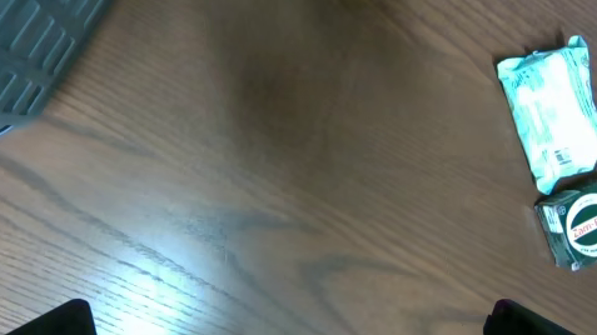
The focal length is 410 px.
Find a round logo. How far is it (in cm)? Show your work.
Location: (593, 215)
Edges: (593, 194), (593, 256)
Span in pixels = 256 - 194 = 62 px
Actual span ≈ 5.6 cm
Depth = focal length * actual span / span in pixels = 410 * 5.6 / 62 = 37.0 cm
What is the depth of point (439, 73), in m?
0.36
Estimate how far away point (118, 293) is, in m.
0.32
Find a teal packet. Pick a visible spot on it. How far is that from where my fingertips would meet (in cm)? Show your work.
Where the fingertips would meet: pixel (283, 324), depth ≈ 9.5 cm
Teal packet: pixel (566, 135), depth ≈ 34.1 cm
Ahead = object depth - fingertip depth = 34.1 - 9.5 = 24.6 cm
Right of the fingertips ≈ 23.7 cm
Down from the fingertips ≈ -7.2 cm
Total distance = sqrt(ahead^2 + right^2 + down^2) = sqrt(24.6^2 + 23.7^2 + (-7.2)^2) = 34.9 cm
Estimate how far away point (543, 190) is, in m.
0.37
